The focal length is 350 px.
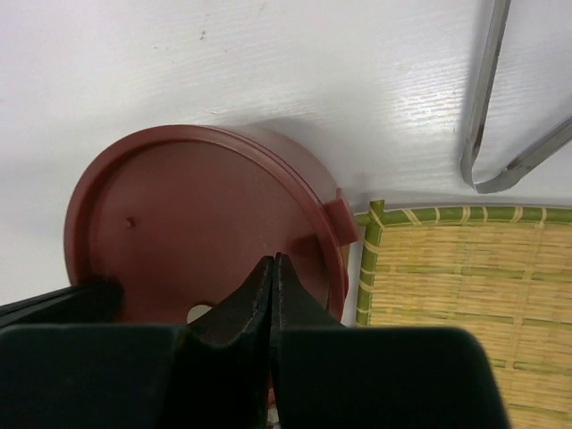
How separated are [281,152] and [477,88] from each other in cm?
13.0

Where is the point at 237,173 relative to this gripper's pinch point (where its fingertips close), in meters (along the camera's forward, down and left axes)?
(0.009, -0.038, 0.017)

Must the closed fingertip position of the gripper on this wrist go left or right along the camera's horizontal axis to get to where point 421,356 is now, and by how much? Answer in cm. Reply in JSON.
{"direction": "right", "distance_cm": 1.7}

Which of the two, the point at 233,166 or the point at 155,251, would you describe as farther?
the point at 155,251

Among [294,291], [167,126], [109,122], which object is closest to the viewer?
[294,291]

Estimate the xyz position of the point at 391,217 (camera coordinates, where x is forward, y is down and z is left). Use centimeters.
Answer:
(21.8, 0.0, -6.4)

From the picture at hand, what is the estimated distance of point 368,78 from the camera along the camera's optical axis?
21.9 cm

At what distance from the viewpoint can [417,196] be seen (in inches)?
9.09

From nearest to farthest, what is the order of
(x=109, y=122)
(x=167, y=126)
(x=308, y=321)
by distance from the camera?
(x=308, y=321)
(x=167, y=126)
(x=109, y=122)

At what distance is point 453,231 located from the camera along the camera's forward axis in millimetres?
223

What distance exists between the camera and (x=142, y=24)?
0.789 feet

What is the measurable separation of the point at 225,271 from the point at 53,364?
0.14 m

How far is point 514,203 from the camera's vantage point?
21.8 centimetres

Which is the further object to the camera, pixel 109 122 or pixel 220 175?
pixel 109 122

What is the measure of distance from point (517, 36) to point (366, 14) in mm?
85

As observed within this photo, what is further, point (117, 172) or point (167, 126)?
point (117, 172)

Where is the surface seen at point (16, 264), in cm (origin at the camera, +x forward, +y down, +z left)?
(32.6, 4.5, 25.3)

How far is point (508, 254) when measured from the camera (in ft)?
0.73

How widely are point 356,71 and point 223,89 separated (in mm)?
89

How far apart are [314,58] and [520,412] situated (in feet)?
0.93

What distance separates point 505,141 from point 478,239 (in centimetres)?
6.1

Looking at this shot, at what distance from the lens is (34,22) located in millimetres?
258

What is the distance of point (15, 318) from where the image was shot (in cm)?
14.0

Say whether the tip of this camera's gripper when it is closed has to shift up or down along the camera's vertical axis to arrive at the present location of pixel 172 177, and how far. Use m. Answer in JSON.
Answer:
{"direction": "up", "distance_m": 0.038}

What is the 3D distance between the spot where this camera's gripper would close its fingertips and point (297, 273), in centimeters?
1.8

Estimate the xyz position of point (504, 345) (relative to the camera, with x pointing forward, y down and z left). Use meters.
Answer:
(0.239, 0.088, -0.149)

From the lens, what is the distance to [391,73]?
215 mm
